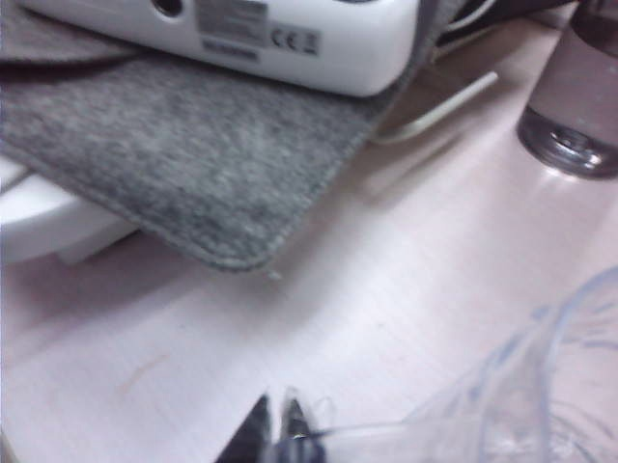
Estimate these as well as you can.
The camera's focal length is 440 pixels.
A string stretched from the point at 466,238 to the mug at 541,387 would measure 7.4 cm.
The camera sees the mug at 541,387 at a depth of 17.1 cm.
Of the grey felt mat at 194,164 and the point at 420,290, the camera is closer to the grey felt mat at 194,164.
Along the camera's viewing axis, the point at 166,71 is 16.6 cm out.
